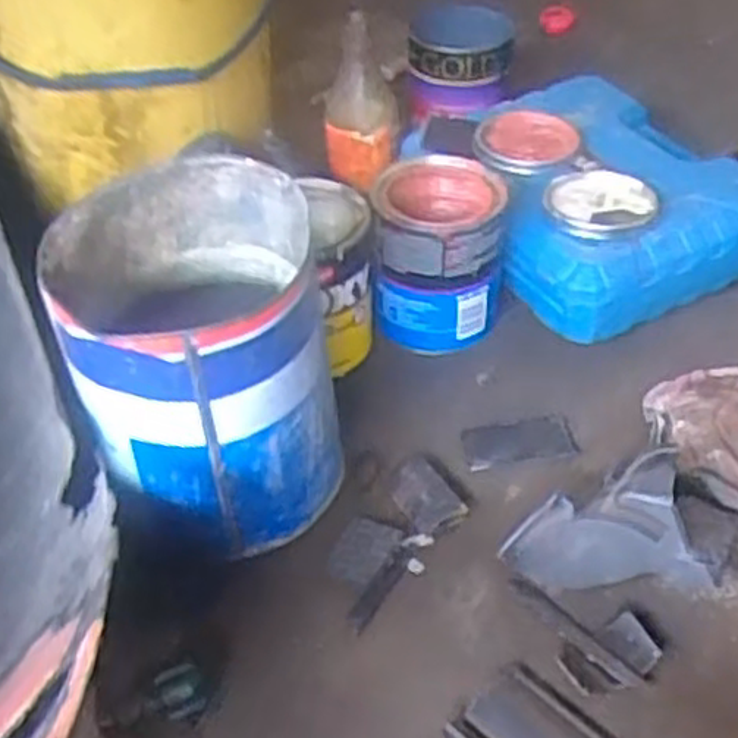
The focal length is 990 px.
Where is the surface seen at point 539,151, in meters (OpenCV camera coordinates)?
(0.148, -0.189, 0.858)

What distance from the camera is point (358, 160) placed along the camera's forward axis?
2.924ft

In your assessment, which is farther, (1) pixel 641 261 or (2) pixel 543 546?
(1) pixel 641 261

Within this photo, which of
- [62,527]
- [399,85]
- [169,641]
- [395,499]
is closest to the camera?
[62,527]

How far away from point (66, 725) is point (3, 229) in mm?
504

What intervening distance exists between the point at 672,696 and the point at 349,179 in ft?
1.792

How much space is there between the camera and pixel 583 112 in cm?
90.6

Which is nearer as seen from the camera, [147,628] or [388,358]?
[147,628]

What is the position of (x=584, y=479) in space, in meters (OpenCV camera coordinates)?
(0.149, 0.076, 0.677)

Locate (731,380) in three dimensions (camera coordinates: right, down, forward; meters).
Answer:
(0.270, 0.009, 0.727)

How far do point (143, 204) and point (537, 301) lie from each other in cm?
31.3

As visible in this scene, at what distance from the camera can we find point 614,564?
59.0 cm

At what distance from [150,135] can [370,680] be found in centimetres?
47.3

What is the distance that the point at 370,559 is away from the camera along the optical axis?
63.2 centimetres

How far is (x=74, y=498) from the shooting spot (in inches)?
21.15

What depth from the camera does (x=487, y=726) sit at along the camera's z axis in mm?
541

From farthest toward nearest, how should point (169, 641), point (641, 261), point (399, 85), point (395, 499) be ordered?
point (399, 85)
point (641, 261)
point (395, 499)
point (169, 641)

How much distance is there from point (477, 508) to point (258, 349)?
21.0 cm

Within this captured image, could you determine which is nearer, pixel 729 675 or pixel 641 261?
pixel 729 675

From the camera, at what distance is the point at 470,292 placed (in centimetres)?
74.9

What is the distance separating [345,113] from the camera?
89.9 centimetres

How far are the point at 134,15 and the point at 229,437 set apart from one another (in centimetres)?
37.5

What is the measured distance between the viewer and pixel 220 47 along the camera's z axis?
0.814m
